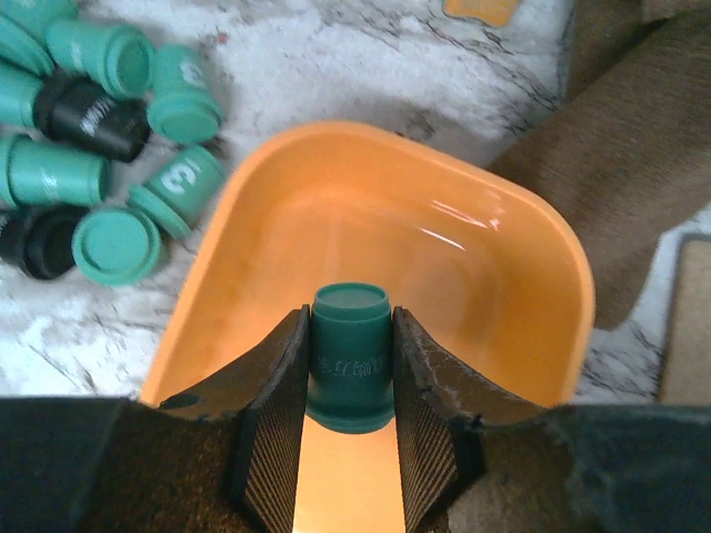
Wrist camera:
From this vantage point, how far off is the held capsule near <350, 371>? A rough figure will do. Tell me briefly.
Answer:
Around 125 millimeters.
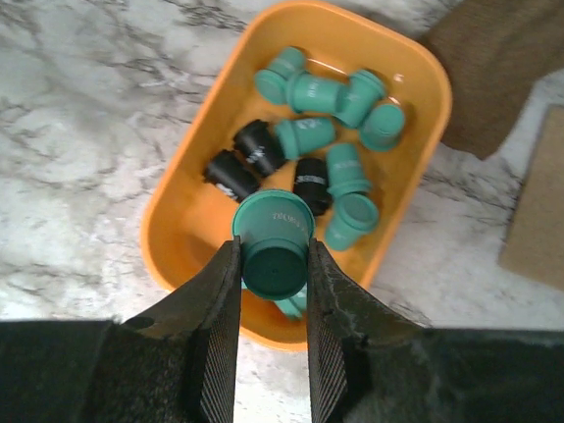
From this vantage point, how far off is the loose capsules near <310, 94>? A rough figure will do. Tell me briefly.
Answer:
Around 303 millimeters.
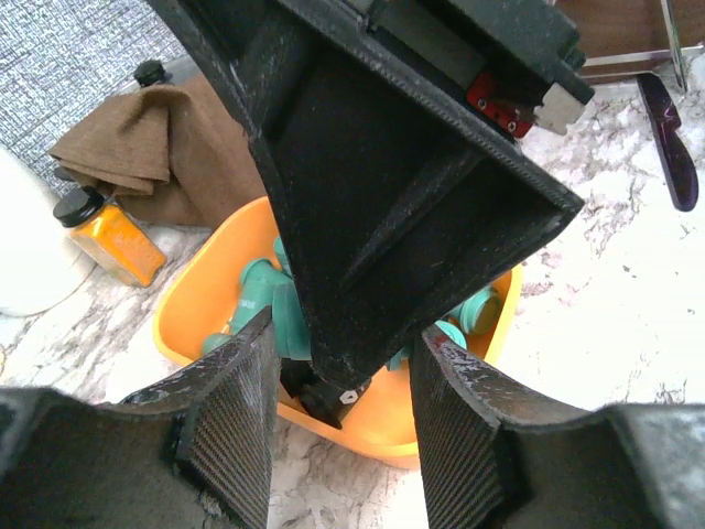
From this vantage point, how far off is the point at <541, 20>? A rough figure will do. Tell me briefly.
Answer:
Around 79 millimeters.
